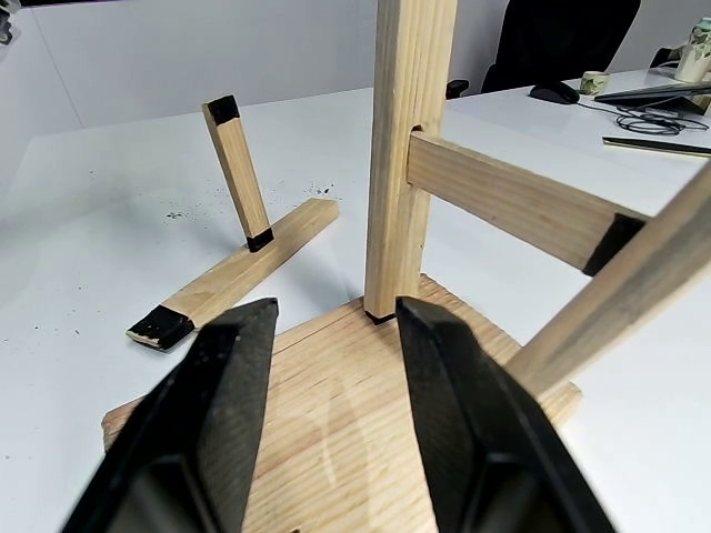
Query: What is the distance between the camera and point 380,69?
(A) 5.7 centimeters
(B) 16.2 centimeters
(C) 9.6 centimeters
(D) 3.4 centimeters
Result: B
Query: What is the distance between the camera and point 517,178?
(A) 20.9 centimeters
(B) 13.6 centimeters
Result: B
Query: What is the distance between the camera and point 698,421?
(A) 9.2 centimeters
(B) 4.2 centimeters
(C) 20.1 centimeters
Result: C
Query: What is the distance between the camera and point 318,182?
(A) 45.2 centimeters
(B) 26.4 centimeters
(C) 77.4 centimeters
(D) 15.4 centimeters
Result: A
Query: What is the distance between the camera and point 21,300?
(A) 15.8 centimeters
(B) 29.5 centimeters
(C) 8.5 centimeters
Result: B
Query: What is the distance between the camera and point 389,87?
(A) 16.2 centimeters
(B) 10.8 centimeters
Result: A
